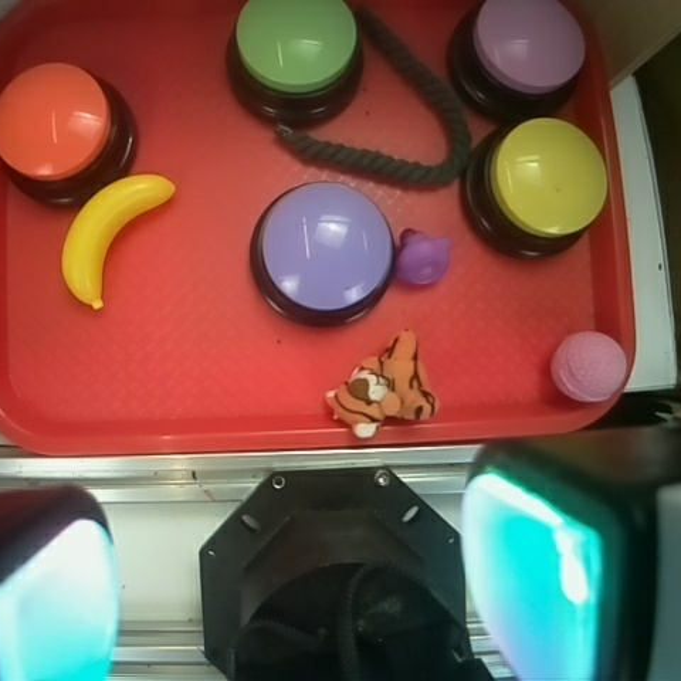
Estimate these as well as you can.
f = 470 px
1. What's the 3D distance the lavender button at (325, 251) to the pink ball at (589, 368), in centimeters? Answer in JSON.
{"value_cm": 16.3}
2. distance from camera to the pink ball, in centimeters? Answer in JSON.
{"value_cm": 25.8}
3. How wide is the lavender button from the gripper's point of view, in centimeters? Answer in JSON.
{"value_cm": 8.0}
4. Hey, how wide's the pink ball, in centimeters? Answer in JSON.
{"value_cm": 4.1}
